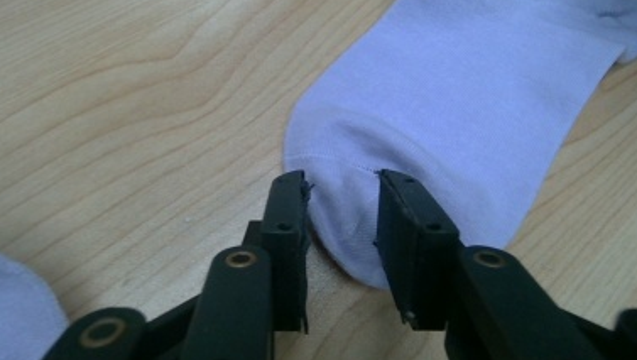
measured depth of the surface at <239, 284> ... 0.061 m
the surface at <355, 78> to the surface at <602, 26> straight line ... 0.111 m
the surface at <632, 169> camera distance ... 0.134 m
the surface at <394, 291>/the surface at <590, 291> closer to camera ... the surface at <394, 291>
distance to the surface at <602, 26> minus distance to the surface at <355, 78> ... 0.022 m
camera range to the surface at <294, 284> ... 0.073 m
